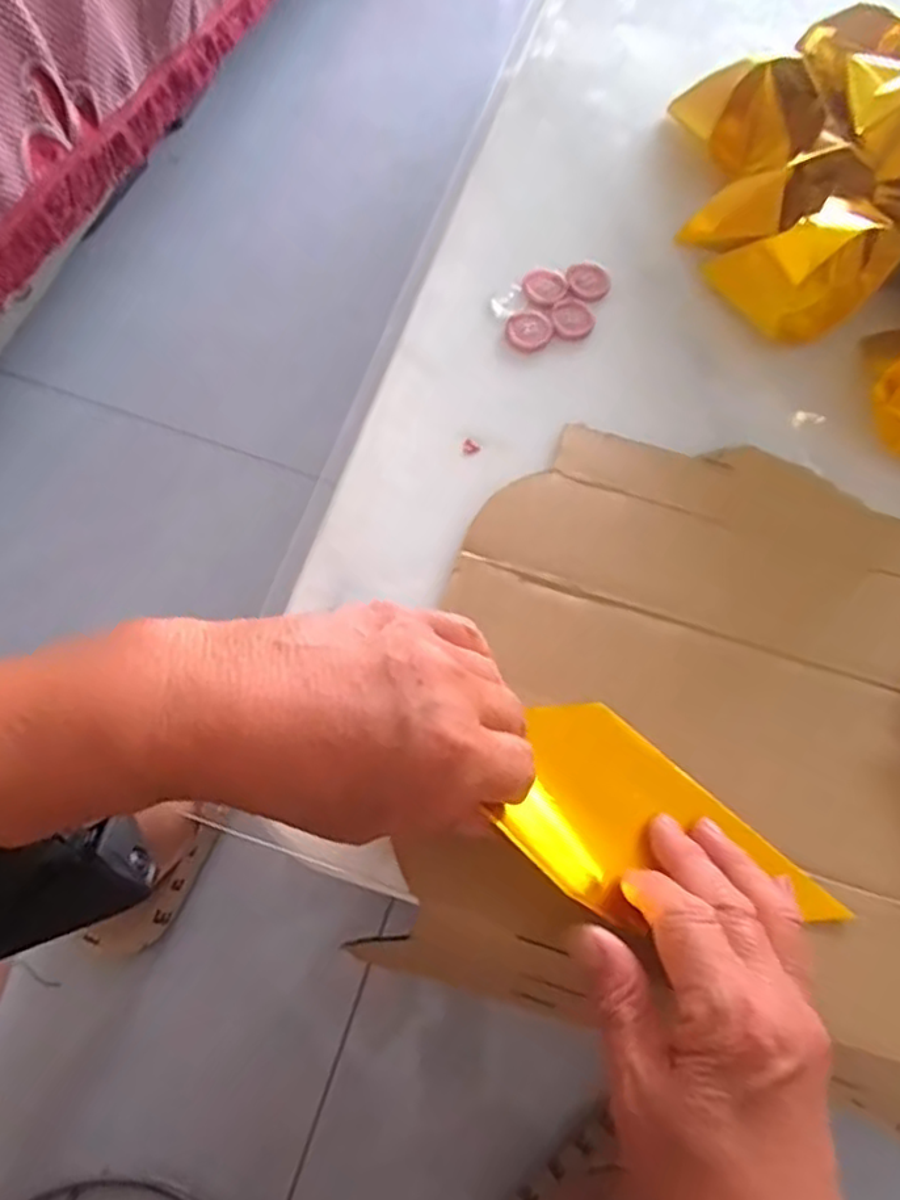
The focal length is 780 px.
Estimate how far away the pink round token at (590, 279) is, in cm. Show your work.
Endpoints: (565, 281), (610, 281)
Actual size ≈ 2.5 cm
Size in the image = 610 - 565 = 45 px
Distance from the camera = focal length * actual size / size in the image = 780 * 2.5 / 45 = 43.3 cm
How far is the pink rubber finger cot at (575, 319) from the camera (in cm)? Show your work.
Endpoints: (550, 319), (595, 319)
Actual size ≈ 2.5 cm
Size in the image = 595 - 550 = 45 px
Distance from the camera = focal length * actual size / size in the image = 780 * 2.5 / 45 = 43.3 cm
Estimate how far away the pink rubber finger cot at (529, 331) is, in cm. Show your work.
Endpoints: (504, 331), (554, 331)
Actual size ≈ 2.7 cm
Size in the image = 554 - 504 = 50 px
Distance from the camera = focal length * actual size / size in the image = 780 * 2.7 / 50 = 42.1 cm
